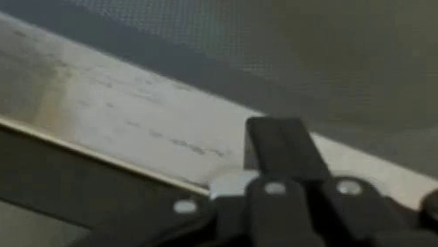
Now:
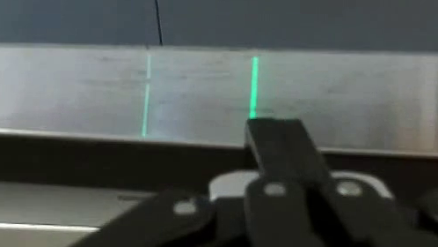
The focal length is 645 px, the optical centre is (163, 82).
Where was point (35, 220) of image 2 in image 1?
out of view
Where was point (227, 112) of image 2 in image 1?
out of view
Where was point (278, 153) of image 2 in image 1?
on the gripper
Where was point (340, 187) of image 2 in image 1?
on the gripper
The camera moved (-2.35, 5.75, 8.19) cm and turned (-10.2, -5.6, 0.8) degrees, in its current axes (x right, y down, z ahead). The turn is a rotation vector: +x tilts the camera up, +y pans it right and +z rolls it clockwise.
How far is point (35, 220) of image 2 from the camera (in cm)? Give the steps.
Same point in image 1: out of view, so can't triangulate
Estimated depth ≈ 25.4 cm
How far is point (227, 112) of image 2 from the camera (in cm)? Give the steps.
Same point in image 1: out of view, so can't triangulate
Estimated depth ≈ 19.8 cm
